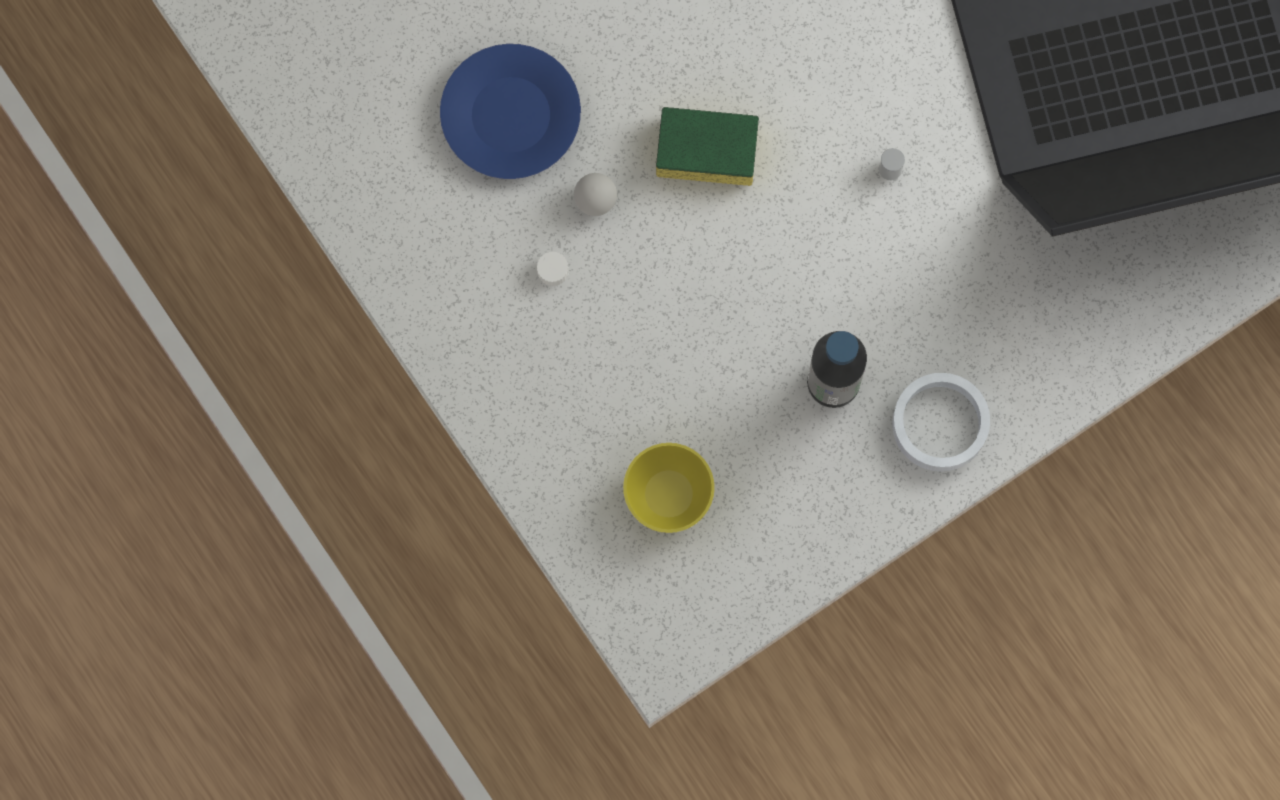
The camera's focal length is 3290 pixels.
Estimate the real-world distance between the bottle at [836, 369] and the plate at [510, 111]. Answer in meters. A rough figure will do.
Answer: The straight-line distance between the bottle at [836, 369] and the plate at [510, 111] is 0.4 m.
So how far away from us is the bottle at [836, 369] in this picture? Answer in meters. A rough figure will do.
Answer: In camera coordinates, the bottle at [836, 369] has a depth of 3.1 m.
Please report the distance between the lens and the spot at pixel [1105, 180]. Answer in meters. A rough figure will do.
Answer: Looking through the camera, the spot at pixel [1105, 180] is about 3.2 m away.
